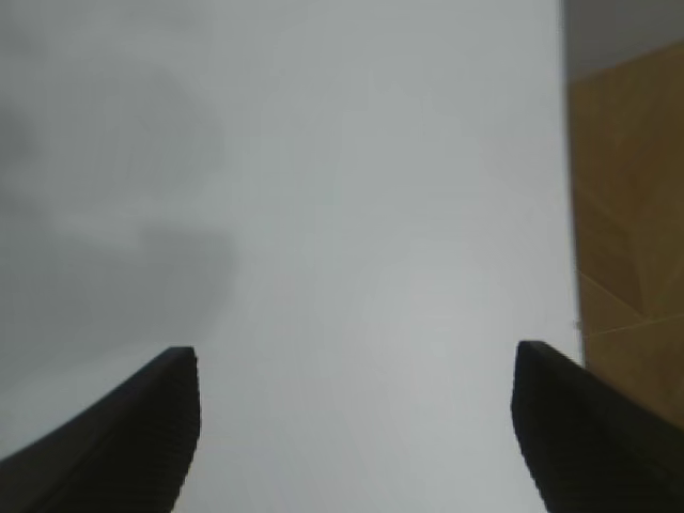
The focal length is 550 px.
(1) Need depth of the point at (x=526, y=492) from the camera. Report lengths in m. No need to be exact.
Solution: 0.34 m
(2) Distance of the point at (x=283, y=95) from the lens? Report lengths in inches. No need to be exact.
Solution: 12 in
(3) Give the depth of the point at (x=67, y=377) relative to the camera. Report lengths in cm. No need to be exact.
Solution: 29 cm
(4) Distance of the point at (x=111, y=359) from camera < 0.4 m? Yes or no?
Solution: yes
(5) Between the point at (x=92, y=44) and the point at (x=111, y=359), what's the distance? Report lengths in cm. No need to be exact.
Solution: 17 cm
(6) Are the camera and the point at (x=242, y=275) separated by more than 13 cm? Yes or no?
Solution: yes
